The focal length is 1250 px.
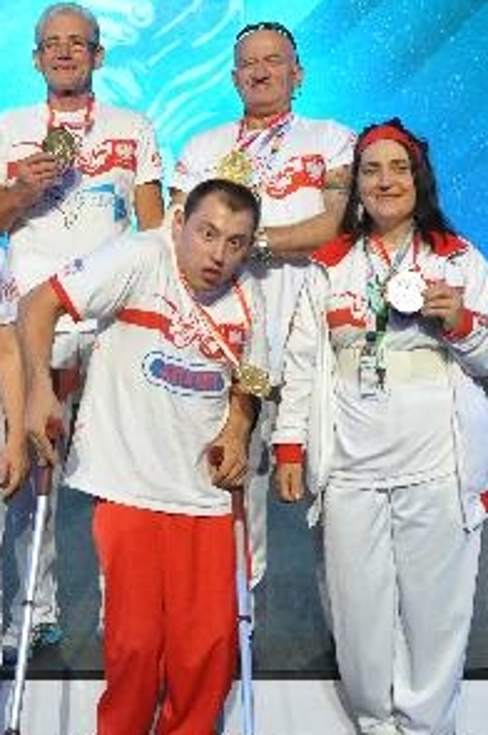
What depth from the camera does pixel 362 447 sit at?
305cm

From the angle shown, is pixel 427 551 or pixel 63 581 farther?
pixel 63 581

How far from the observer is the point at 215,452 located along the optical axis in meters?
3.02

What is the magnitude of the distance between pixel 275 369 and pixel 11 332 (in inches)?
27.1

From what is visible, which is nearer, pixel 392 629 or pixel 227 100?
pixel 392 629

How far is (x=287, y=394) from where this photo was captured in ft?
10.2

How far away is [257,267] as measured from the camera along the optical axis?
3345 mm

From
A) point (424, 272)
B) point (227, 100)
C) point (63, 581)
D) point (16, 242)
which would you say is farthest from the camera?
point (227, 100)

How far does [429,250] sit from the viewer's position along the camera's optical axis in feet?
9.95

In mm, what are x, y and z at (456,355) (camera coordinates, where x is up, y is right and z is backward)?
(32, 511, -3055)

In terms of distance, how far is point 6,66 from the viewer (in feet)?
21.9

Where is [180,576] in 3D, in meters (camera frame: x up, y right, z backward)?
(-0.50, -0.15, -3.07)

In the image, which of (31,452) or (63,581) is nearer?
(31,452)

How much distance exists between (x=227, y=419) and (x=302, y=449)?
0.21 metres

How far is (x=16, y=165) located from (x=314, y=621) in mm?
1759

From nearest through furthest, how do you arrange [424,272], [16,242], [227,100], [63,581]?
[424,272] < [16,242] < [63,581] < [227,100]

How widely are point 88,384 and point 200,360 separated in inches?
11.7

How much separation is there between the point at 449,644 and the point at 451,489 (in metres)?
0.37

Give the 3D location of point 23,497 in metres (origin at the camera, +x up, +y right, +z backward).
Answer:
(-0.36, -0.62, -3.51)

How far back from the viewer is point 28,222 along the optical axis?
3.56 m

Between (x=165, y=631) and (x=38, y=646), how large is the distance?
67 centimetres

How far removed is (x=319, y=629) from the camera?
404 cm

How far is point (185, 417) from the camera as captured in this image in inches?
119
